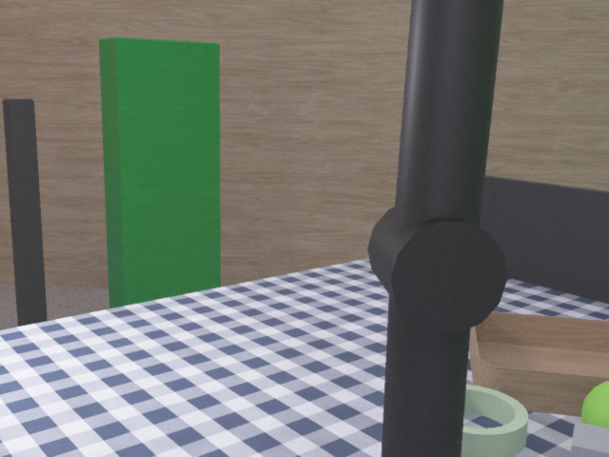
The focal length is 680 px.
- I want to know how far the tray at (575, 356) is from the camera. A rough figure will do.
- Close to 79 cm.
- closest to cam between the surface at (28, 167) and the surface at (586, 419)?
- Looks like the surface at (586, 419).
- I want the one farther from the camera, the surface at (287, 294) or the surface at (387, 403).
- Probably the surface at (287, 294).
